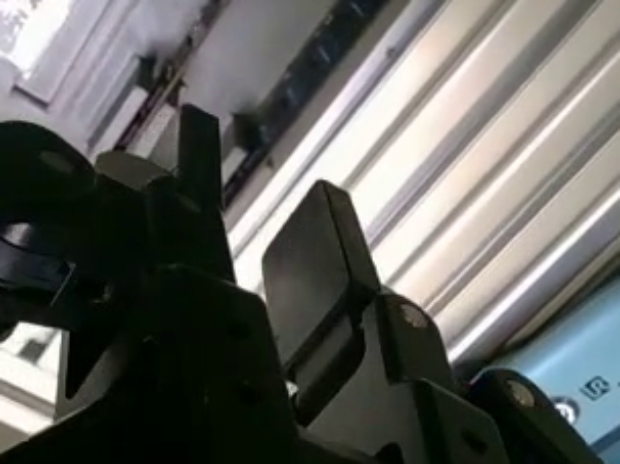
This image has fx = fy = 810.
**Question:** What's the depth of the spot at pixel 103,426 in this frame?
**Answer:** The camera is separated from the spot at pixel 103,426 by 0.080m.

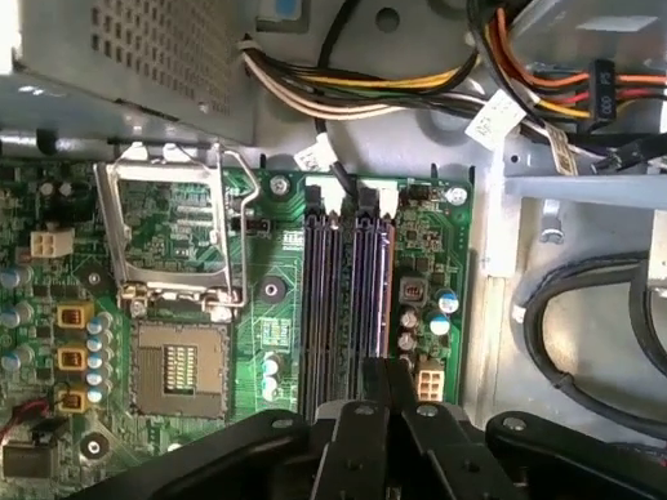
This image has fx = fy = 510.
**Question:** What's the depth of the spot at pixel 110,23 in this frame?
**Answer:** The camera is separated from the spot at pixel 110,23 by 0.088m.

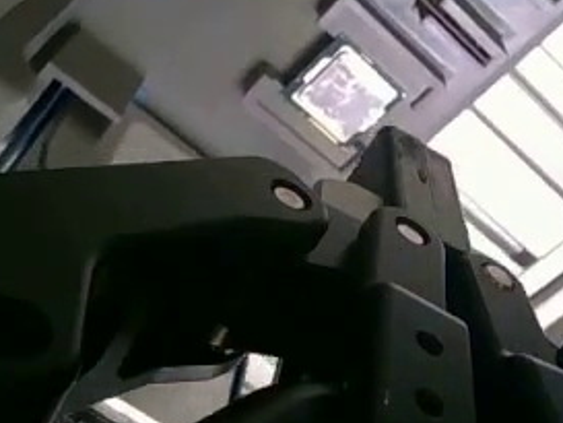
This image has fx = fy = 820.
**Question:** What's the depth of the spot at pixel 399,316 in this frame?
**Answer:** The camera is separated from the spot at pixel 399,316 by 0.092m.

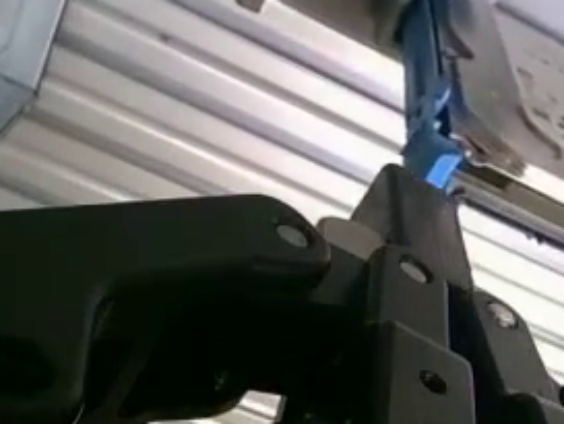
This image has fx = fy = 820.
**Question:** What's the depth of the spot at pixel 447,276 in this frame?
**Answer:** The camera is separated from the spot at pixel 447,276 by 0.122m.

